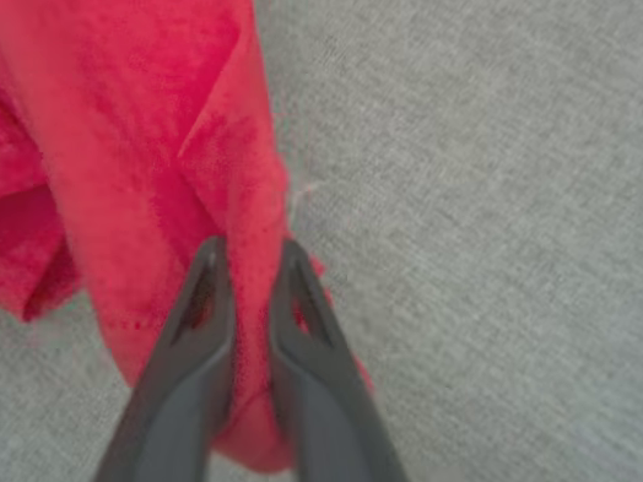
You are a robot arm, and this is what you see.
the garment seen at (81, 5) vs the spot at (601, 443) nearer	the garment seen at (81, 5)
the spot at (488, 361) z-depth	15.9 centimetres
Euclidean distance the spot at (344, 50) to the garment seen at (81, 5)	7.5 centimetres
depth at the spot at (97, 9)	11.7 centimetres
foreground pick, the spot at (43, 214) vs the spot at (396, 179)	the spot at (43, 214)
viewer distance to the spot at (463, 307)	16.0 centimetres
